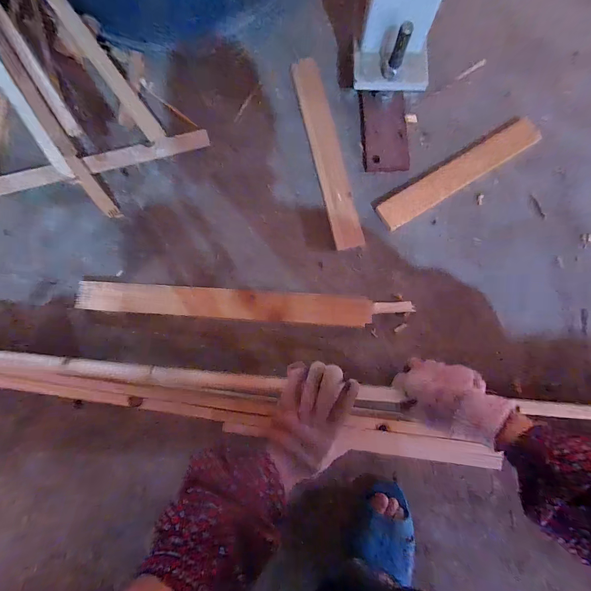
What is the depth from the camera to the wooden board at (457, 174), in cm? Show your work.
Edges: (381, 220), (535, 125)
Actual span across the view ≈ 31.4 cm
Span in the image = sqrt((535 - 381)^2 + (220 - 125)^2) = 181 px
Focal length ≈ 300 px
Distance from the camera = focal length * actual span / span in the image = 300 * 31.4 / 181 = 52.0 cm
